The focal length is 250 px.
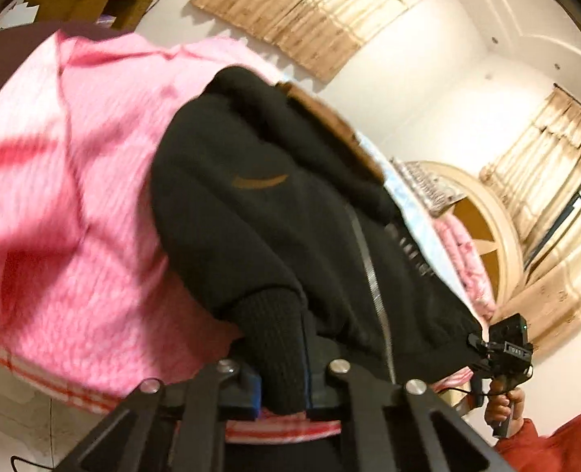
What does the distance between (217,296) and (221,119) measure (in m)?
0.180

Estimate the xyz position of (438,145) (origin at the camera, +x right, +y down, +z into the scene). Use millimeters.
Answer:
(1295, -813, 1790)

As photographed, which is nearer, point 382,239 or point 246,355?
point 246,355

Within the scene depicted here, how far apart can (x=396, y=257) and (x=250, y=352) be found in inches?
12.22

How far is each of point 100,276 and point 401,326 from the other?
29.4 cm

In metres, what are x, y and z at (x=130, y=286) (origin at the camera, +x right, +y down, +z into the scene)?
(-0.087, 0.026, 0.112)

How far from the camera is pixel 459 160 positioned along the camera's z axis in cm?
159.8

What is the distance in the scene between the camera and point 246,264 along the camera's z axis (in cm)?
10.7

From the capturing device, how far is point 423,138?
1.942 m

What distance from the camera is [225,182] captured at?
0.521 feet

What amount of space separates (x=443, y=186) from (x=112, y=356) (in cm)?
196.7

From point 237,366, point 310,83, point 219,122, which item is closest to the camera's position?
point 237,366

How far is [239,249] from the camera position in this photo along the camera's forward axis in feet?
0.368

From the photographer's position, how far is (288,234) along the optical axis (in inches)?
6.87

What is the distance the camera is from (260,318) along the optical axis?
9.1cm

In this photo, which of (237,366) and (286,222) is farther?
(286,222)

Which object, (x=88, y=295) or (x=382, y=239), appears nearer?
(x=88, y=295)

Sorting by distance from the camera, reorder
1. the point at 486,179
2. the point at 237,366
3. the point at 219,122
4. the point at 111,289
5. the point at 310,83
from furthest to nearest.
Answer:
the point at 310,83
the point at 486,179
the point at 219,122
the point at 111,289
the point at 237,366

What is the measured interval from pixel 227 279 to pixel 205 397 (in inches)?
2.06

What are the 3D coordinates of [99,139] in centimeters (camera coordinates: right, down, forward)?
(-11.9, -6.5, 11.4)

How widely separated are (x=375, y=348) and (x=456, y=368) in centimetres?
16.1

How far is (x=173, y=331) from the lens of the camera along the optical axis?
0.391 ft

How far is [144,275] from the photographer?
12.0cm
